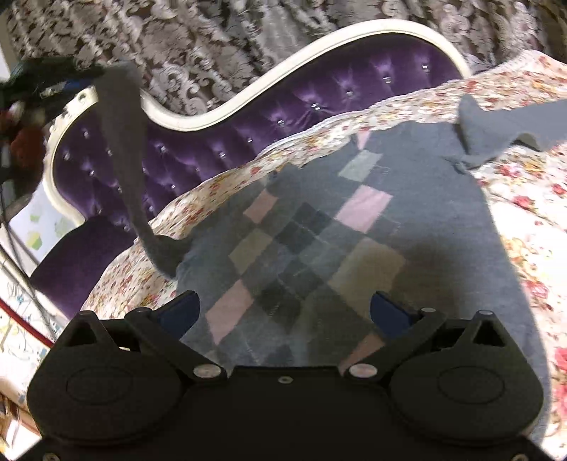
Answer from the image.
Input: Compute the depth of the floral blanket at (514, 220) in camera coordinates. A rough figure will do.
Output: 16 cm
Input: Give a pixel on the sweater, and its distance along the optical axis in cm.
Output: (354, 248), 22 cm
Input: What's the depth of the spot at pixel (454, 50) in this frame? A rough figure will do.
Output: 41 cm
